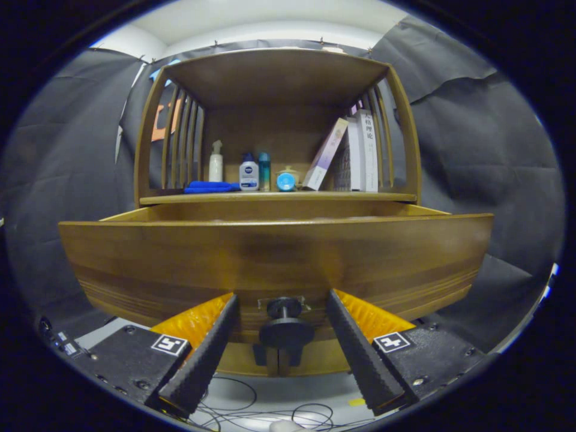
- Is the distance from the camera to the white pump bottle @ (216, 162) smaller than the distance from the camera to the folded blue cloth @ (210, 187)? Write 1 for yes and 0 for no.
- 0
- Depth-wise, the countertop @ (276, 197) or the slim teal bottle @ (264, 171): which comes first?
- the countertop
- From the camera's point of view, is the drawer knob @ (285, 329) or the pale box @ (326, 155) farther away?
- the pale box
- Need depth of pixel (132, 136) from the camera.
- approximately 79 cm
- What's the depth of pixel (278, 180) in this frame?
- approximately 33 cm
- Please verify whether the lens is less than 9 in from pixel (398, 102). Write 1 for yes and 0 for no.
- 0
